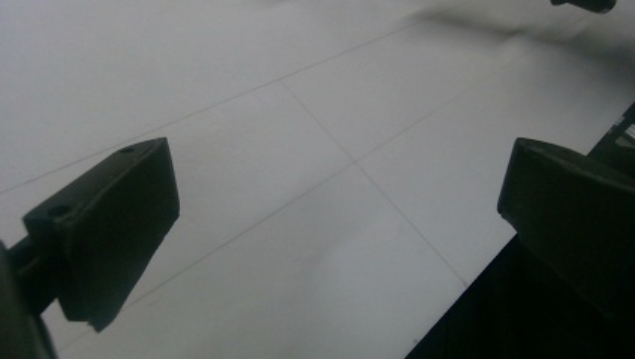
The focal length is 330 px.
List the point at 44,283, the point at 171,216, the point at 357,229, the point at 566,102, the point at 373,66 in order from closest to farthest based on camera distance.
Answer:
1. the point at 44,283
2. the point at 171,216
3. the point at 357,229
4. the point at 373,66
5. the point at 566,102

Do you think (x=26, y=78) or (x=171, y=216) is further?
(x=26, y=78)

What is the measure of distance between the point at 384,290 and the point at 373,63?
0.646 ft

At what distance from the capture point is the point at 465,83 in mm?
298

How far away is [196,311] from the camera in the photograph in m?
0.161

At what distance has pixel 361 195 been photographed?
0.216m

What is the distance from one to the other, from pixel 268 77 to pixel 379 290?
0.177 metres

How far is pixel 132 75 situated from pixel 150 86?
1.6 centimetres

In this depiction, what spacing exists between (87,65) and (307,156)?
0.169 metres

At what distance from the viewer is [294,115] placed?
24.1cm

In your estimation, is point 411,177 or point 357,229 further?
point 411,177

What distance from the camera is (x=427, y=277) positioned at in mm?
195

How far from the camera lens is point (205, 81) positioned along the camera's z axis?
0.241 metres

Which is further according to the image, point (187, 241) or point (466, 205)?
point (466, 205)

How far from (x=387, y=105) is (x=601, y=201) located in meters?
0.213

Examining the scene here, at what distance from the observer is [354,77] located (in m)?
0.275

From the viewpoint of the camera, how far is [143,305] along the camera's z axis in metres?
0.157

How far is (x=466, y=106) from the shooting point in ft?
0.924

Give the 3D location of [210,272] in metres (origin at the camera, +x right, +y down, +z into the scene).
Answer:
(-0.056, 0.050, 0.172)

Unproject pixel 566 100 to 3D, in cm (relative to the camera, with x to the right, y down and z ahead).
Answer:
(24.5, -7.6, 31.3)

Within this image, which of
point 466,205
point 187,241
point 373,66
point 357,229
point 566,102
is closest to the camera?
point 187,241

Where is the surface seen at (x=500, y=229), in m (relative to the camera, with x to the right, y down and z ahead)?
(0.129, 0.035, 0.224)

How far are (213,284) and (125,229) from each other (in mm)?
113
